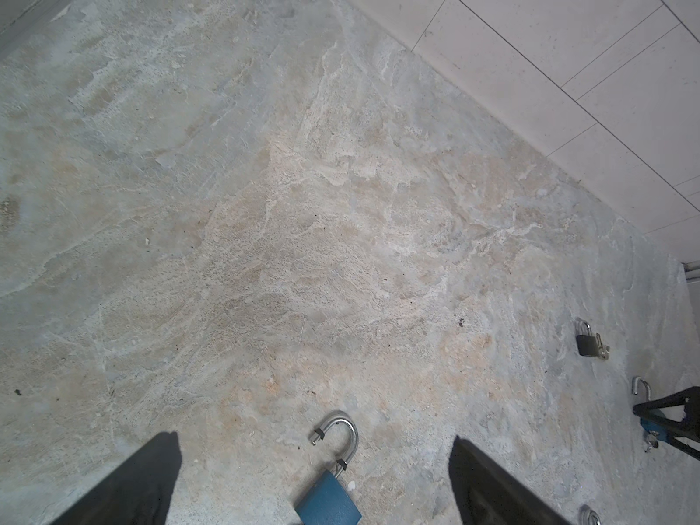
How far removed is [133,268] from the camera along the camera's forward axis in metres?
0.224

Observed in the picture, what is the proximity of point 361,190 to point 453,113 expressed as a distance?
254 mm

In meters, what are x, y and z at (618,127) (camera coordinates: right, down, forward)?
(0.458, -0.214, 0.586)

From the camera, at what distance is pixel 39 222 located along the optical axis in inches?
7.96

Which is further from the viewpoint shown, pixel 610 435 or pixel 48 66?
pixel 610 435

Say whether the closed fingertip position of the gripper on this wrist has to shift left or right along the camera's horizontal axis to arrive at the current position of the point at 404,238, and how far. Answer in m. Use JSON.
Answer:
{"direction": "right", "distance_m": 0.077}

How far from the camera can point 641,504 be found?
435mm

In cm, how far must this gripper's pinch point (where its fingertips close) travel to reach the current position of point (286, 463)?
18.3

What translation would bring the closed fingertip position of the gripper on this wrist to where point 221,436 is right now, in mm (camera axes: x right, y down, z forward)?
(-92, 75, 128)

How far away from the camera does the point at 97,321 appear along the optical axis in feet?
0.660

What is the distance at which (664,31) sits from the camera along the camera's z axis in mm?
477

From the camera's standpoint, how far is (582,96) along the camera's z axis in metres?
0.557

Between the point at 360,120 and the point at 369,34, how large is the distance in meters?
0.166

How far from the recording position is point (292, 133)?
347mm

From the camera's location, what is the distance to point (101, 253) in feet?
0.709

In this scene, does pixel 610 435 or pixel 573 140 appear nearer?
pixel 610 435

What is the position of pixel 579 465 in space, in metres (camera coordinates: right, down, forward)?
(0.291, 0.245, 0.401)

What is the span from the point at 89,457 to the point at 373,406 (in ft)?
0.762

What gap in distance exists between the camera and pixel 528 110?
58.8cm

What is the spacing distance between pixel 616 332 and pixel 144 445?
26.84 inches

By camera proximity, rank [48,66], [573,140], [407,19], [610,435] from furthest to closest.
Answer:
[573,140] > [407,19] > [610,435] > [48,66]

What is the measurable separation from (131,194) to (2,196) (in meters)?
0.085

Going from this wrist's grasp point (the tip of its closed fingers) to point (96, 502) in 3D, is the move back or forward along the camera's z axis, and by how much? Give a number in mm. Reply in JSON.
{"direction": "back", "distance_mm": 35}

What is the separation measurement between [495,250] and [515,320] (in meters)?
0.095

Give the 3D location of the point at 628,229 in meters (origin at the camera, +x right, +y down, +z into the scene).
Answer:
(0.563, -0.059, 0.683)

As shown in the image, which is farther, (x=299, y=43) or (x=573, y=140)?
(x=573, y=140)

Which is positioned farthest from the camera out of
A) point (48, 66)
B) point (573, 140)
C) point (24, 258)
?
point (573, 140)
